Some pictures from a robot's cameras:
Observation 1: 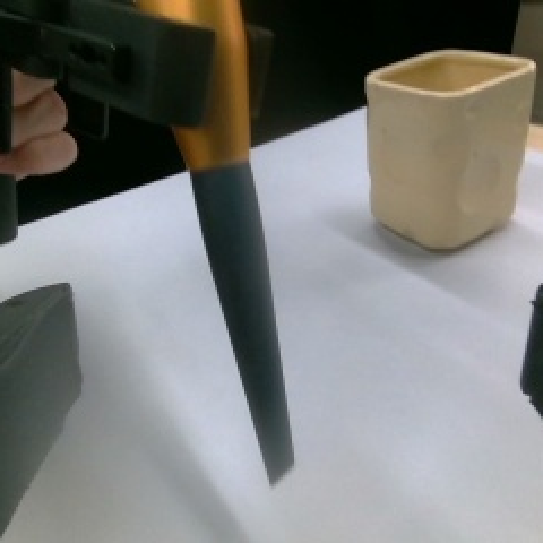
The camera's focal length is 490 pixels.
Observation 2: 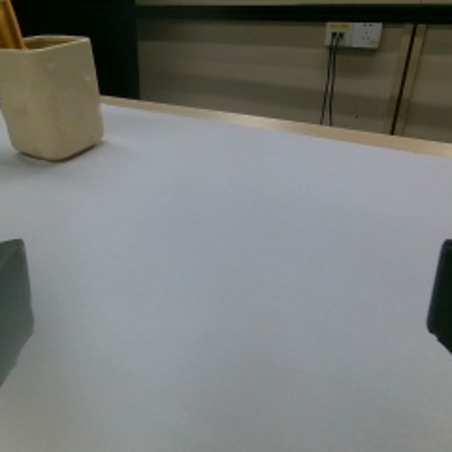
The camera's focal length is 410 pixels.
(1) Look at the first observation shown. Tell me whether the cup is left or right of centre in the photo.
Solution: right
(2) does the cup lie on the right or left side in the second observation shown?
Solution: left
